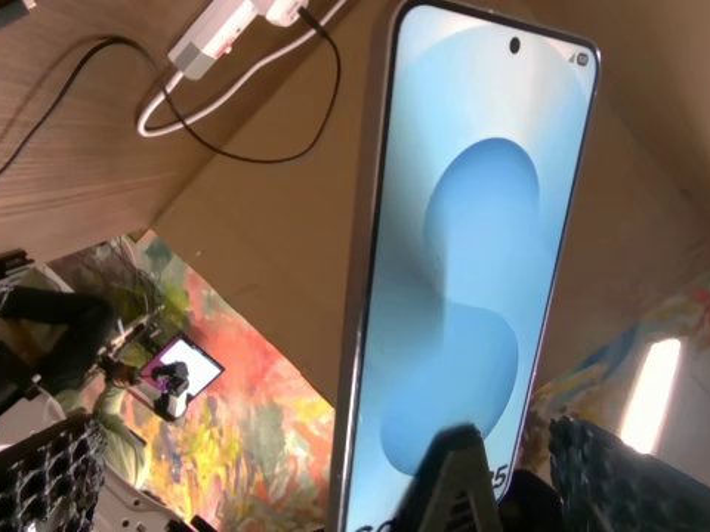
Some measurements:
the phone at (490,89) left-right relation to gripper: right
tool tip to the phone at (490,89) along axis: 1.8 in
